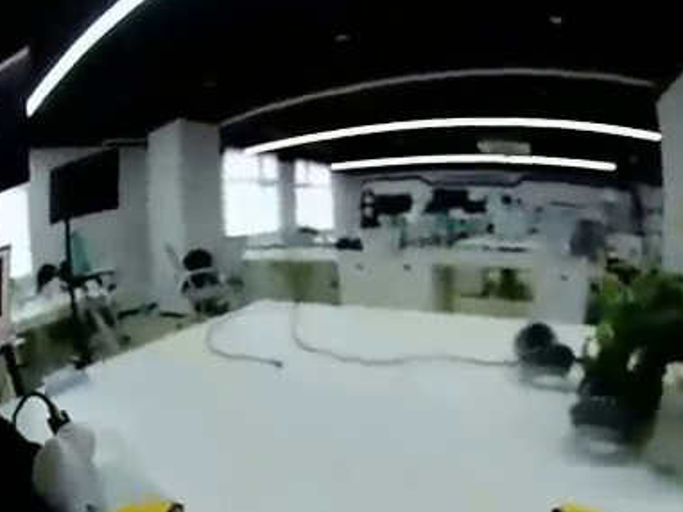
camera-to-surface at x=330, y=131 distance (cm): 525
the surface at x=380, y=174 depth (cm): 535
the surface at x=273, y=258 vs the surface at x=72, y=396 closest: surface at x=72, y=396
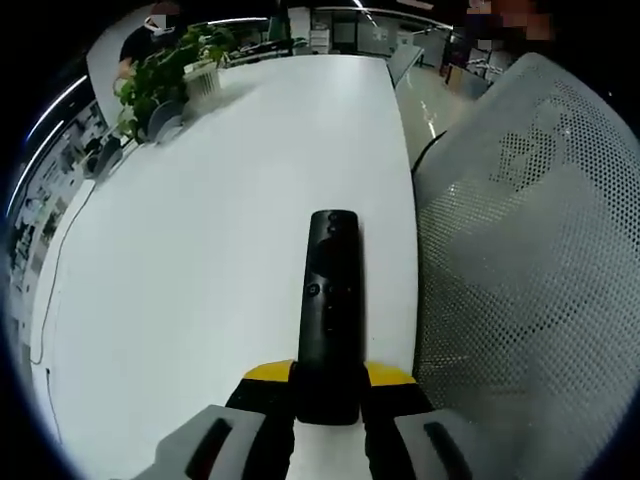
camera-to-surface at x=281, y=95 distance (cm): 35
the surface at x=436, y=134 depth (cm): 18
the surface at x=327, y=103 vs the surface at x=218, y=169 closest: surface at x=218, y=169
